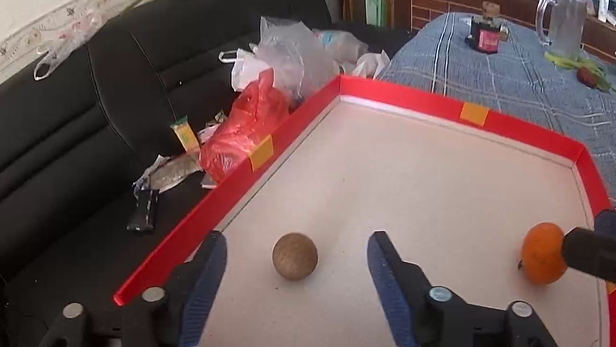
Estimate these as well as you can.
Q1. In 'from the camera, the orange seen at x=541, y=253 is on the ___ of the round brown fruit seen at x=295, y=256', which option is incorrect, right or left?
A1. left

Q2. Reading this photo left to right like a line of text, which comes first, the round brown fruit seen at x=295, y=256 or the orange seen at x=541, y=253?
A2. the round brown fruit

